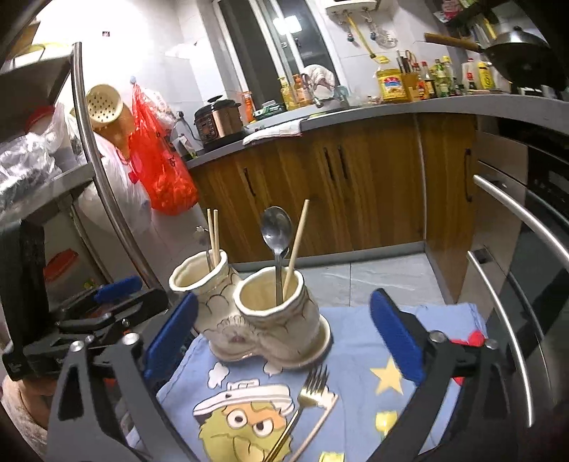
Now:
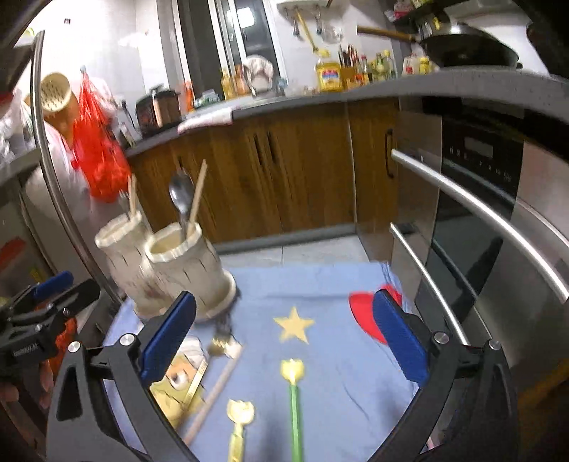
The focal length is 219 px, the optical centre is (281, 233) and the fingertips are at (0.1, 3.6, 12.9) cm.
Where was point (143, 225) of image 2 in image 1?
[229, 268]
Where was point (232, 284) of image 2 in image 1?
[327, 331]
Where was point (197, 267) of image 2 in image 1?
[297, 319]
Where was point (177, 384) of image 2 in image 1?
[262, 432]
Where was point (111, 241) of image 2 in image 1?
[190, 285]
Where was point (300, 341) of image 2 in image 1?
[396, 392]
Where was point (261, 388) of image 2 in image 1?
[355, 441]
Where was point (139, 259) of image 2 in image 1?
[226, 307]
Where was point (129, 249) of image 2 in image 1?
[212, 294]
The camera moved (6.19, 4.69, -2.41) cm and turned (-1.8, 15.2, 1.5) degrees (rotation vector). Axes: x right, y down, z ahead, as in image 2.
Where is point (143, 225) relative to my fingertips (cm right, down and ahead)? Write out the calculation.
Same point in image 1: (229, 268)
Lens distortion: noticeable, but triangulation still works here
With the camera's turn undone = (229, 268) rotated by (1.8, -15.2, -1.5) degrees = (163, 267)
Disparity in y = 267 - 225 = 42 px
Pixels from centre = 267 - 233 = 34 px
Depth = (focal length * move down - pixels from centre * move ahead) / disparity = (219 * 4.69 - 34 * (-2.41)) / 42 = (1027.11 - (-81.94)) / 42 = 1109.05 / 42 = 26.4 cm
Right of the camera ≈ -19.5 cm
Down from the camera ≈ -1.0 cm
From the fingertips = (right, down, depth) - fingertips = (-19.5, -1.0, 26.4) - (0.1, 3.6, 12.9) = (-19.6, -4.6, 13.5) cm
Would closing now pinch that exact spot? no
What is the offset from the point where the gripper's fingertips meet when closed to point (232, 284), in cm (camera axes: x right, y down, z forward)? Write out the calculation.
Same point in image 1: (327, 331)
Lens distortion: too large to triangulate
Estimated depth ≈ 30.7 cm
Right of the camera ≈ -7.2 cm
Down from the camera ≈ 7.4 cm
From the fingertips = (right, down, depth) - fingertips = (-7.2, 7.4, 30.7) - (0.1, 3.6, 12.9) = (-7.3, 3.8, 17.8) cm
Would closing now pinch that exact spot? no
